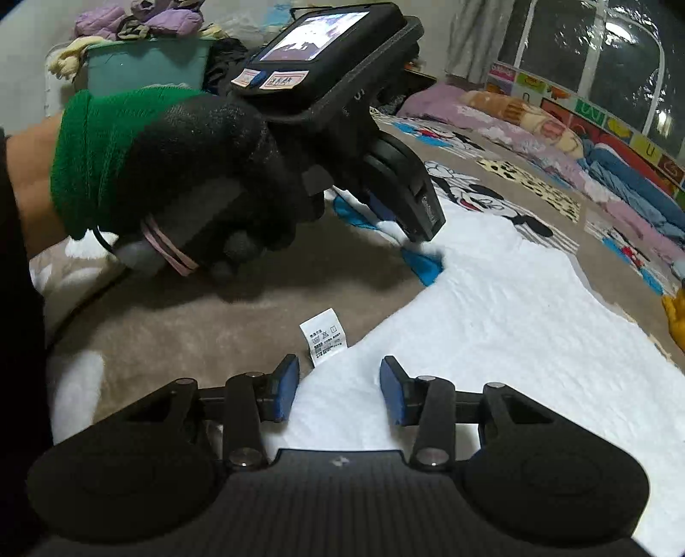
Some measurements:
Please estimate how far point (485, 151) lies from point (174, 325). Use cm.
95.7 centimetres
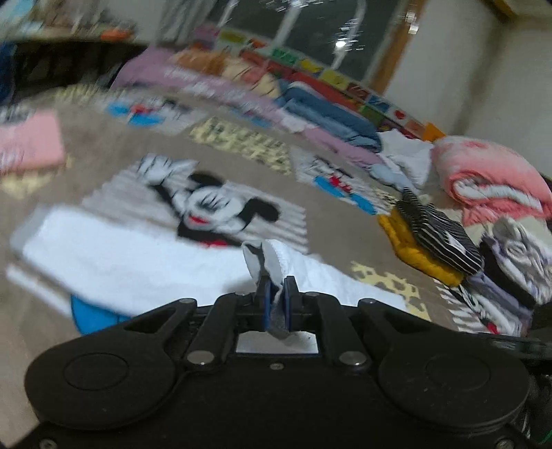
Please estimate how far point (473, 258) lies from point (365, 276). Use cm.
27.4 centimetres
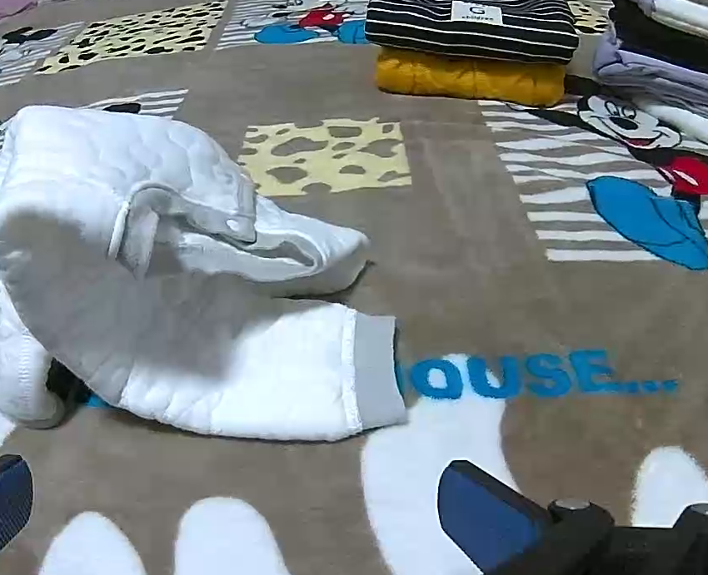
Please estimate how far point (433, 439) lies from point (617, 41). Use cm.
45.8 centimetres
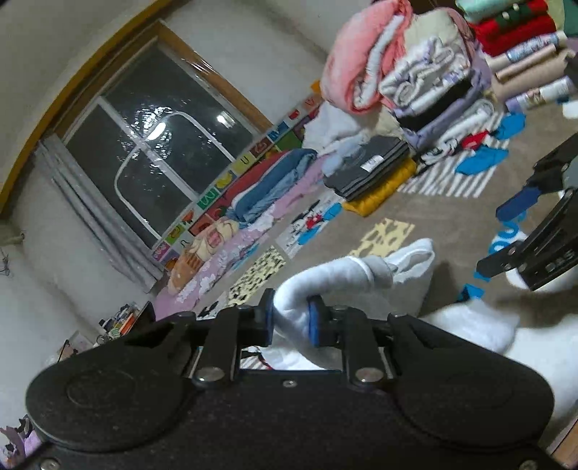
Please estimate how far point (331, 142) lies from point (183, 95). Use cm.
117.5 centimetres
